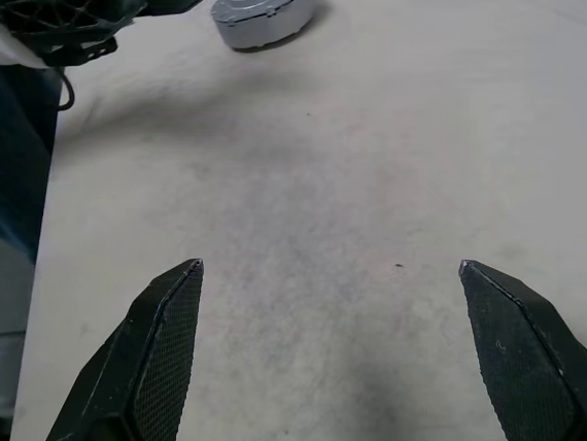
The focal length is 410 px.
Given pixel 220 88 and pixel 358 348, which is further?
pixel 220 88

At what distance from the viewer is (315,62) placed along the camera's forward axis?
271mm

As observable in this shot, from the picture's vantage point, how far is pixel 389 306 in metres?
0.15

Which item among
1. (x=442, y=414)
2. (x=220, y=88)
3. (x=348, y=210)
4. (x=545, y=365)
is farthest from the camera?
(x=220, y=88)

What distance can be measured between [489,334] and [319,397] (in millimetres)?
70

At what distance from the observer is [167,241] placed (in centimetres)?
20.6

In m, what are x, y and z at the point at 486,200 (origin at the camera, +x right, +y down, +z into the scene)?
(0.077, -0.008, 0.163)

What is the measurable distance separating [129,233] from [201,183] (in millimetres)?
47

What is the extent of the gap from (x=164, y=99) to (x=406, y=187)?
0.21 meters

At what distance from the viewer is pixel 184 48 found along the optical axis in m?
0.35

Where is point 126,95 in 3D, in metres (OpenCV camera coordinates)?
(-0.139, -0.104, 0.332)

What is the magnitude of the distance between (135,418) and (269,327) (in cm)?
9.9

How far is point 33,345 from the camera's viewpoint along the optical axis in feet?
0.64

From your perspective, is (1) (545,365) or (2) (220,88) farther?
(2) (220,88)

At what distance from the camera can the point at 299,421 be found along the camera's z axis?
135 mm

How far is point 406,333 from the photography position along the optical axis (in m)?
0.14

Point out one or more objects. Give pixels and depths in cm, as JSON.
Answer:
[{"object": "motor housing", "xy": [263, 10], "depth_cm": 29.9}]

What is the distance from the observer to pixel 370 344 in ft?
0.47
